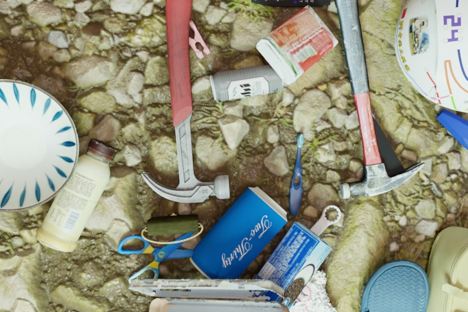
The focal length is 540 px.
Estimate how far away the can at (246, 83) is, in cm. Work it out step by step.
Edge pixels: (211, 88), (280, 78)
Actual span ≈ 10.6 cm
Span in the image = sqrt((280 - 211)^2 + (88 - 78)^2) = 70 px
Distance from the camera = focal length * actual span / span in the image = 540 * 10.6 / 70 = 81.8 cm
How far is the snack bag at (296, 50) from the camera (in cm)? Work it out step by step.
Edge pixels: (270, 66), (325, 24)
Actual span ≈ 10.4 cm
Span in the image = sqrt((325 - 270)^2 + (66 - 24)^2) = 69 px
Distance from the camera = focal length * actual span / span in the image = 540 * 10.4 / 69 = 81.4 cm
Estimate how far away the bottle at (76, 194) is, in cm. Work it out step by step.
Edge pixels: (104, 143), (50, 248)
Actual span ≈ 17.0 cm
Span in the image = sqrt((104 - 50)^2 + (248 - 143)^2) = 118 px
Distance from the camera = focal length * actual span / span in the image = 540 * 17.0 / 118 = 77.8 cm
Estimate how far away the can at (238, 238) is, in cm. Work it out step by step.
Edge pixels: (272, 198), (204, 276)
Actual span ≈ 15.3 cm
Span in the image = sqrt((272 - 204)^2 + (276 - 198)^2) = 103 px
Distance from the camera = focal length * actual span / span in the image = 540 * 15.3 / 103 = 80.2 cm
